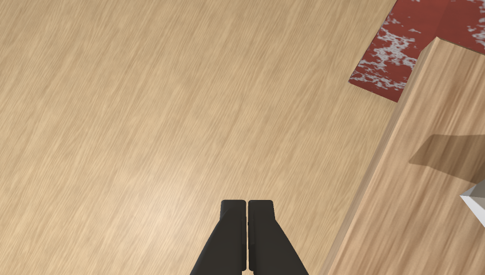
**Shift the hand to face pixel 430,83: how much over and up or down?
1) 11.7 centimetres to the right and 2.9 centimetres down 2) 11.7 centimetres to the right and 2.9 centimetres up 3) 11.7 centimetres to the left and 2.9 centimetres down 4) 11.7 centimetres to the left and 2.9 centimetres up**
2)

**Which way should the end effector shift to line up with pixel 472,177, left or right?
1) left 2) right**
2)

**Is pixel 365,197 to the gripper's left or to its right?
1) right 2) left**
1)

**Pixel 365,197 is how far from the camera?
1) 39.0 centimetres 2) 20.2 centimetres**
2)

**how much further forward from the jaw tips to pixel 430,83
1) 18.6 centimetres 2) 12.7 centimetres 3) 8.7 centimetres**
3)

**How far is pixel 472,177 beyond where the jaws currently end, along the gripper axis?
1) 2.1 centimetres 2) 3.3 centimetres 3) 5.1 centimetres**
3)

